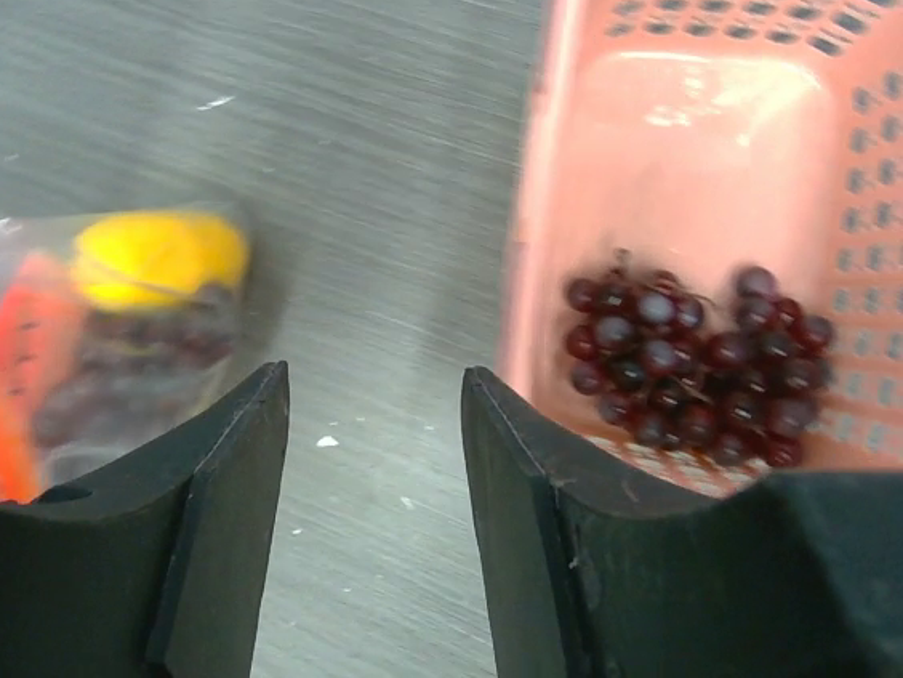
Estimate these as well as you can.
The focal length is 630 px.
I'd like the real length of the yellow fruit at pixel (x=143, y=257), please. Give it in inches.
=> 4.0 inches.
